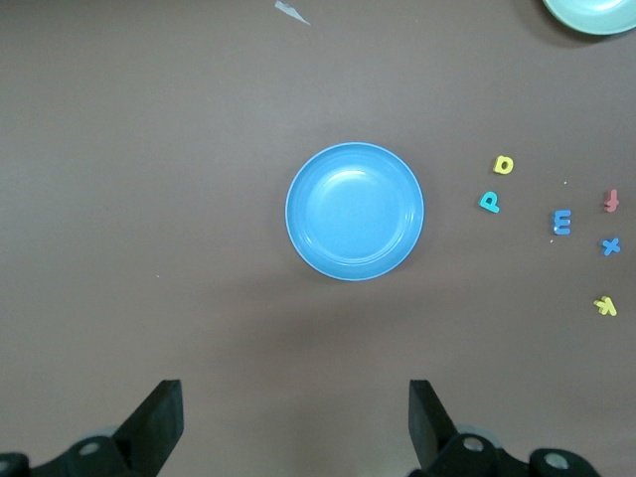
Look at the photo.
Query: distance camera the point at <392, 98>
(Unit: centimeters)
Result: 54.9 cm
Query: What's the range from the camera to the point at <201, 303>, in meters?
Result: 0.595 m
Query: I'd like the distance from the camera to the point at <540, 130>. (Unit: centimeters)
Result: 55.7 cm
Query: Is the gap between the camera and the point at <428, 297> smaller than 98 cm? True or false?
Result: True
